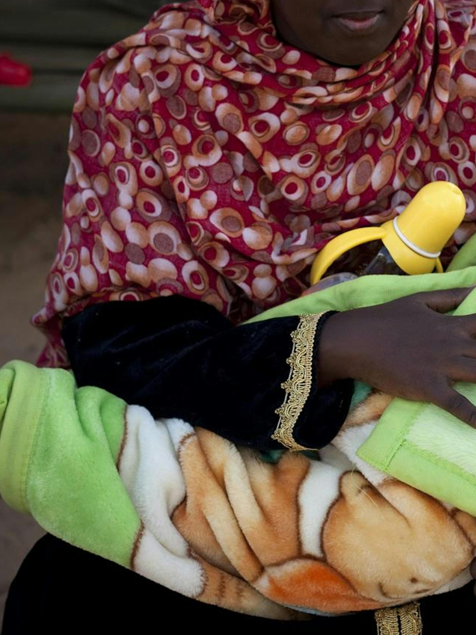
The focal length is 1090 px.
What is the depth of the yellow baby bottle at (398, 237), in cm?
206.4
